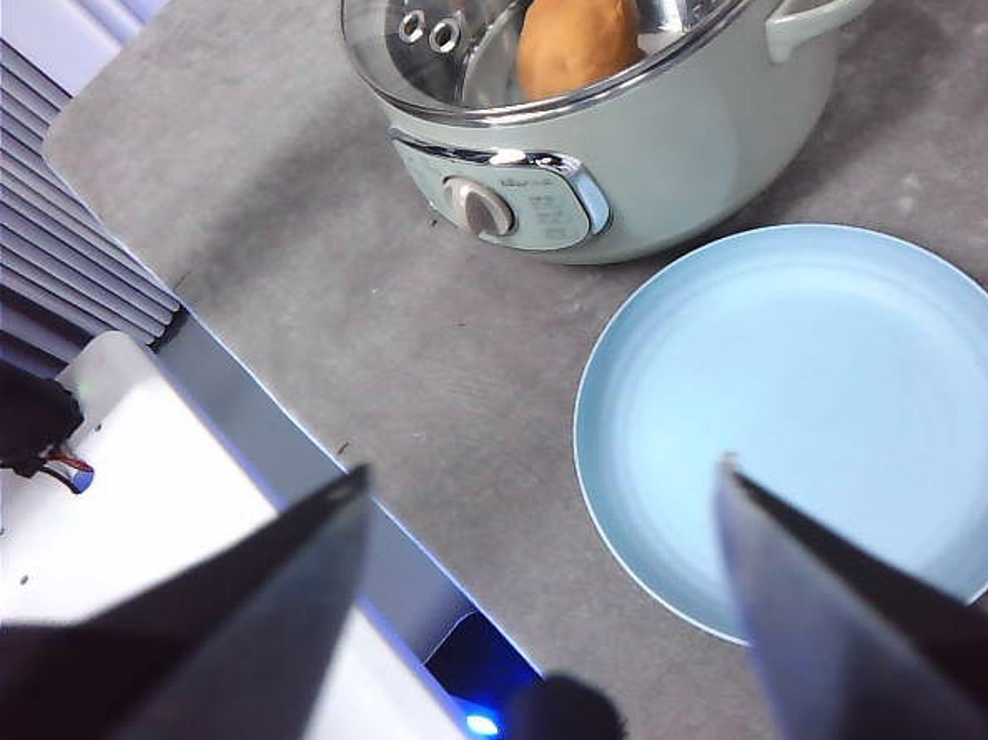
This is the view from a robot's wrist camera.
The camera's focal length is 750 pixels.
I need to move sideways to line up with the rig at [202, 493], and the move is 21.0 centimeters to the left.
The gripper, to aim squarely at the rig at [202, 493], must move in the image down.
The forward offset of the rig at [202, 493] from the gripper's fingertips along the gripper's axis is 28.1 centimeters.
